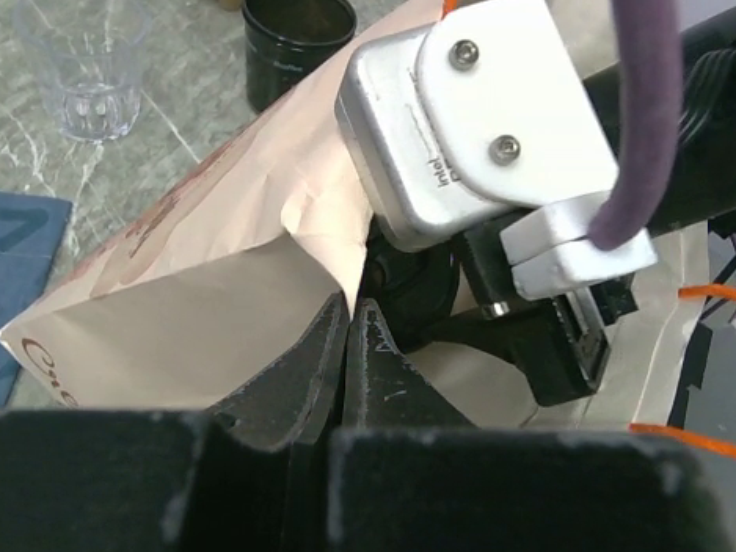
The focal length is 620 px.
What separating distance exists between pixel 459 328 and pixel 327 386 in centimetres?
15.8

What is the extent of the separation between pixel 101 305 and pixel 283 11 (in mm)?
380

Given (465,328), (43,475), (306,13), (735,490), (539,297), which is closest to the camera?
(43,475)

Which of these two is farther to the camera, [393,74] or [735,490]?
[735,490]

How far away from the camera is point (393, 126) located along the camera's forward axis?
0.115m

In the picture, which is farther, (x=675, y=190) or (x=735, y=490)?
(x=735, y=490)

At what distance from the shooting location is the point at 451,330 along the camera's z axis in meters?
0.252

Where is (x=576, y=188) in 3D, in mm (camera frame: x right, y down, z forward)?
(39, -16, 113)

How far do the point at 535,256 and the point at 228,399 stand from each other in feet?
0.178

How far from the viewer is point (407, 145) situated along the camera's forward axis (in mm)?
115

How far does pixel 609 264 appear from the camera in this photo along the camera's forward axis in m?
0.097

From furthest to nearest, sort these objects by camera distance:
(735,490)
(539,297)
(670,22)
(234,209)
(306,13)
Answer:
1. (306,13)
2. (735,490)
3. (234,209)
4. (539,297)
5. (670,22)

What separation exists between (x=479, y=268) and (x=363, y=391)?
0.125 feet

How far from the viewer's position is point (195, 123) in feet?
1.646

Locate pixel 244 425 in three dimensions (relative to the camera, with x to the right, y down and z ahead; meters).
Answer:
(-0.015, 0.018, 0.076)

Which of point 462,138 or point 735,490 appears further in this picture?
point 735,490

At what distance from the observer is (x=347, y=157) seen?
14.2 cm

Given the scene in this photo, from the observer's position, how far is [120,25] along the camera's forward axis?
21.40 inches

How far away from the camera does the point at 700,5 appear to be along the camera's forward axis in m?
0.646

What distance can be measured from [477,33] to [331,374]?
70mm

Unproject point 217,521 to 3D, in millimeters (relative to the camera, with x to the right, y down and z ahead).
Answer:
(-10, 16, 42)

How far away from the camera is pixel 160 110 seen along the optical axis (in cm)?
49.9

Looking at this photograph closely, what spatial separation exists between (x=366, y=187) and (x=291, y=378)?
2.17 inches
